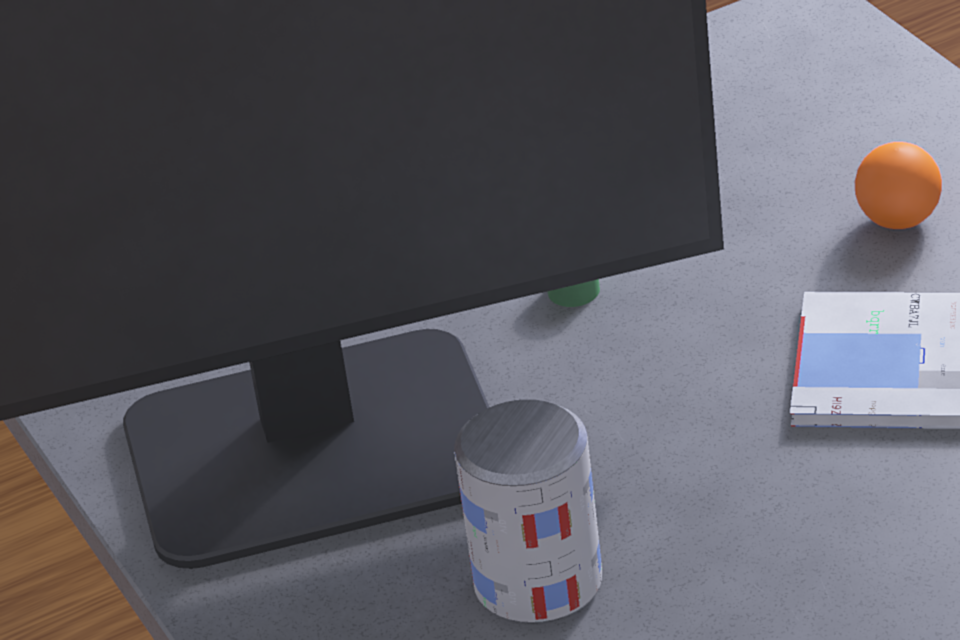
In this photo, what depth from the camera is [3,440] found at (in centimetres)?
331.8

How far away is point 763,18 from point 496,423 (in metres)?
0.624

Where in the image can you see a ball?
(898, 185)

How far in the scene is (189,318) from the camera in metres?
1.798

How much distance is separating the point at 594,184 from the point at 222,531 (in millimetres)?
302

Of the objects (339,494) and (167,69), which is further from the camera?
(339,494)

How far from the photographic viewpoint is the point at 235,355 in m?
1.821

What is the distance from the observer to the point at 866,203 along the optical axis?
77.91 inches

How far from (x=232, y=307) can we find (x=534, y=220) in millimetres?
186

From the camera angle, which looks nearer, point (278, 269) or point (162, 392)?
point (278, 269)

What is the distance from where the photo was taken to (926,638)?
169.0 centimetres

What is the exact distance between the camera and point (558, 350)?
1.936 metres

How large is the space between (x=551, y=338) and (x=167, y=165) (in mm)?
323

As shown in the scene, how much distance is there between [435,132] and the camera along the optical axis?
1766 mm

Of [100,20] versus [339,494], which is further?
[339,494]

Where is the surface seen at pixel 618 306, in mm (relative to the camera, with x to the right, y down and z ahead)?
(89, -9, 1967)

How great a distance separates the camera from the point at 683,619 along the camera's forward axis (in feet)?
5.655

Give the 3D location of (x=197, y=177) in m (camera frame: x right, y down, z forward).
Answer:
(-0.161, -0.081, 1.744)

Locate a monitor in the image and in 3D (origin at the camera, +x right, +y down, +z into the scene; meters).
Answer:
(322, 227), at (-0.092, -0.054, 1.784)
